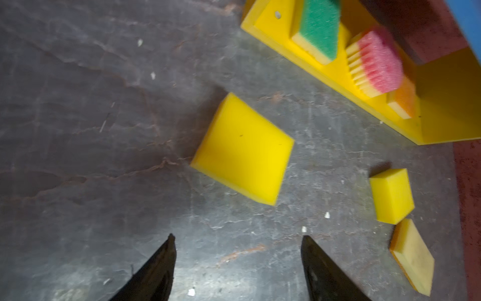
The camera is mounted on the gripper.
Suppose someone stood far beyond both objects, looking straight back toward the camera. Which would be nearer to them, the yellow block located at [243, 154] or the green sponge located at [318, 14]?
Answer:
the green sponge
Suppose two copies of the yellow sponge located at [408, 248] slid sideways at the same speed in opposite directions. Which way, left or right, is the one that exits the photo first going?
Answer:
right
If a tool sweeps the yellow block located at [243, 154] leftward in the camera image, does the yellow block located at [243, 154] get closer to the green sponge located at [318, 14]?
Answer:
no
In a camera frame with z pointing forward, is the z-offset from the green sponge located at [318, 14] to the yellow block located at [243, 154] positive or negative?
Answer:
negative
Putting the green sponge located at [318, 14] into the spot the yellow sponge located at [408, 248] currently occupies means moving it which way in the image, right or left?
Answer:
right
